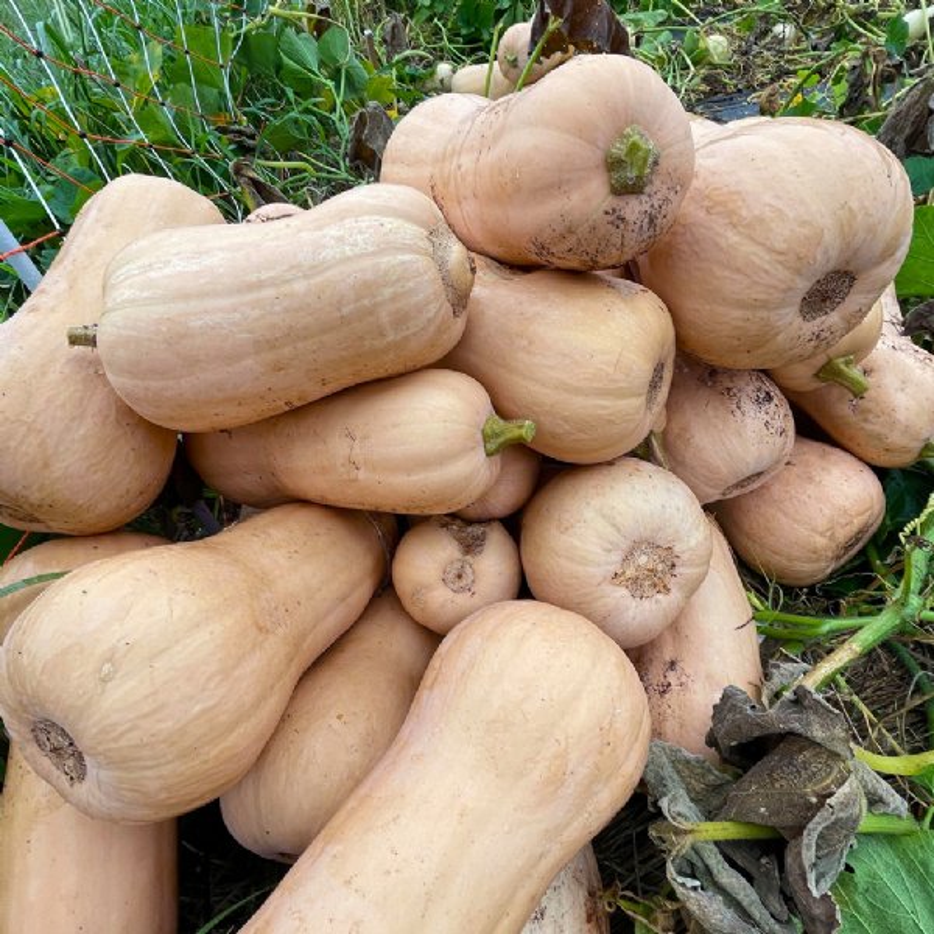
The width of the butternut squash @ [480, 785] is 13 cm.
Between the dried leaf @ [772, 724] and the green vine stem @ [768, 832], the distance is 7 cm.
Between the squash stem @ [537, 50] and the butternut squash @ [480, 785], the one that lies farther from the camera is the squash stem.
